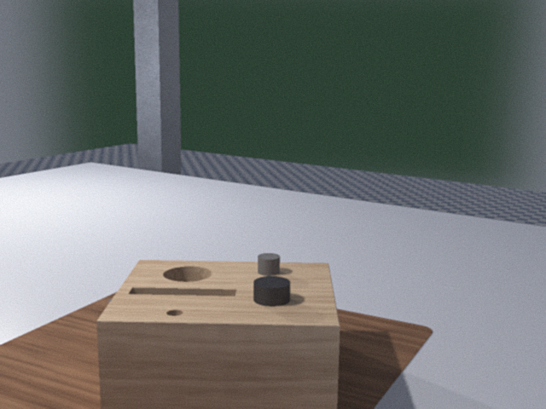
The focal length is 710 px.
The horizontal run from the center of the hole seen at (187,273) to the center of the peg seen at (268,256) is 58 millimetres.
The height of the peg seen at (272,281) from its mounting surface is 12 millimetres.
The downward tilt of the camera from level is 13°.
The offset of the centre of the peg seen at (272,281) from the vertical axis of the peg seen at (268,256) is 56 millimetres.
